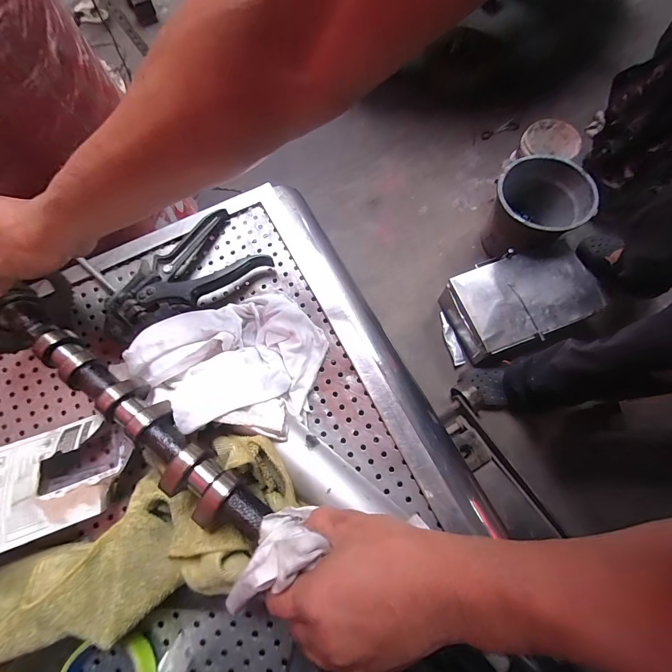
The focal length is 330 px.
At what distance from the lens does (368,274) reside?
1.150 metres

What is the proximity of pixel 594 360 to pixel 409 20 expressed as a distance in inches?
25.44

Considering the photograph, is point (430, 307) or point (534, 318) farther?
point (430, 307)

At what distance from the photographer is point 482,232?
1197 mm

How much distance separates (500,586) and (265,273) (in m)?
0.377

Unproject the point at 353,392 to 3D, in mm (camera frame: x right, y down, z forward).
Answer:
(20, 65, 379)

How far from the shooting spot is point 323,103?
215 mm

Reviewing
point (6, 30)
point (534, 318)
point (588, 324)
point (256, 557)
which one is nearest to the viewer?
point (256, 557)

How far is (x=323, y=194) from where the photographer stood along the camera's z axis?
1228mm

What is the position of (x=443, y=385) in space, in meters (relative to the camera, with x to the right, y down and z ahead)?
(0.323, 0.148, 0.993)

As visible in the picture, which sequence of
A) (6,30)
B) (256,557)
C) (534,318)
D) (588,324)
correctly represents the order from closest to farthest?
(256,557), (6,30), (534,318), (588,324)

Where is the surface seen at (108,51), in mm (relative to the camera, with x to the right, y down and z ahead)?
(-1092, -1367, 1593)

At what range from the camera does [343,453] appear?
1.193 feet

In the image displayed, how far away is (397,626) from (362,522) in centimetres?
5.7

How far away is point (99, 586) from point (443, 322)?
983 mm

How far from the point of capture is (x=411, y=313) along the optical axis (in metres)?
1.113

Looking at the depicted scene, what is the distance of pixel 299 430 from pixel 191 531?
12.5 centimetres

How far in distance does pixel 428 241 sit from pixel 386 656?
3.948ft

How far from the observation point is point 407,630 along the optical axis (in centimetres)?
19.1

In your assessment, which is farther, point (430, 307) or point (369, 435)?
point (430, 307)

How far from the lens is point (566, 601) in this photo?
172 mm

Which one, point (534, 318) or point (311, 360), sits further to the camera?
point (534, 318)

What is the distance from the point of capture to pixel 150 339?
0.335 m
